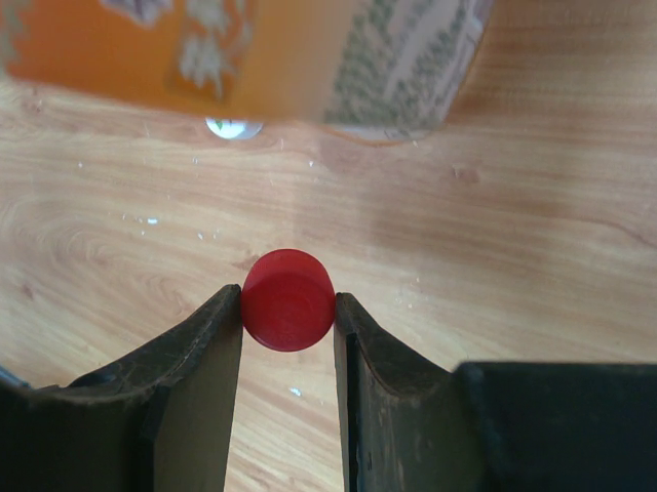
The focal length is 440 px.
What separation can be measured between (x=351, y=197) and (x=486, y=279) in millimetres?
60

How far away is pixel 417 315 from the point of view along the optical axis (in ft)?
0.60

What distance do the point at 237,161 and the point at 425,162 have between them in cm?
9.0

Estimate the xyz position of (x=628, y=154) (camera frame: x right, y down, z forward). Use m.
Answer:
(0.088, -0.027, 0.133)

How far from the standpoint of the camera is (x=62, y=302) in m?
0.33

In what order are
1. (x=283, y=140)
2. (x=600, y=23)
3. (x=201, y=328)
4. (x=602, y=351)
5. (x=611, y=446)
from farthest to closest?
(x=283, y=140)
(x=602, y=351)
(x=600, y=23)
(x=201, y=328)
(x=611, y=446)

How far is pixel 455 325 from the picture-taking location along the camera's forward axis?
6.90 inches

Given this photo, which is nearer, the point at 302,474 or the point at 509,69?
the point at 509,69

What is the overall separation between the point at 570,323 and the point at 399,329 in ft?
0.21

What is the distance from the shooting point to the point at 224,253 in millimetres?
228

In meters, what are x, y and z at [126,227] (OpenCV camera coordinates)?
(-0.124, -0.012, 0.264)

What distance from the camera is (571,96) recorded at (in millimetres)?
135

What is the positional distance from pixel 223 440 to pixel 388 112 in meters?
0.09

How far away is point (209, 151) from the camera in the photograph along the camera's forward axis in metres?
0.21

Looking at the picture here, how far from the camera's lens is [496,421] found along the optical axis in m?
0.03

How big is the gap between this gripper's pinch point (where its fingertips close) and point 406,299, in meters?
0.06

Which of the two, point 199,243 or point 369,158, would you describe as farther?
point 199,243

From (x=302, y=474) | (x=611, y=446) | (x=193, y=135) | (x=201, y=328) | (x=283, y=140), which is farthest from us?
(x=302, y=474)

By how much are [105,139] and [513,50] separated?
22.0cm

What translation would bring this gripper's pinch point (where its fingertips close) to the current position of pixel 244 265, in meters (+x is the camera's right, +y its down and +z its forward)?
(-0.029, -0.007, 0.074)

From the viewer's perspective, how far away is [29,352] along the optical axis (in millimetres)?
394

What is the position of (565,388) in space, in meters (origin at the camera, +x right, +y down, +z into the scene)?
(0.018, 0.011, 0.034)

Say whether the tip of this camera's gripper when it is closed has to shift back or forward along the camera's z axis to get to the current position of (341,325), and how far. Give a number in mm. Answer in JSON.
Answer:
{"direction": "back", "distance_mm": 35}

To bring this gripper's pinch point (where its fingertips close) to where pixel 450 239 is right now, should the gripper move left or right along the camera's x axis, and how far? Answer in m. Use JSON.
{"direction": "right", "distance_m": 0.059}

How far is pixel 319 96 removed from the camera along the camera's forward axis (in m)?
0.05

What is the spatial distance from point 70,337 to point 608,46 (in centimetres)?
38.2

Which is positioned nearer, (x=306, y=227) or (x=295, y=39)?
(x=295, y=39)
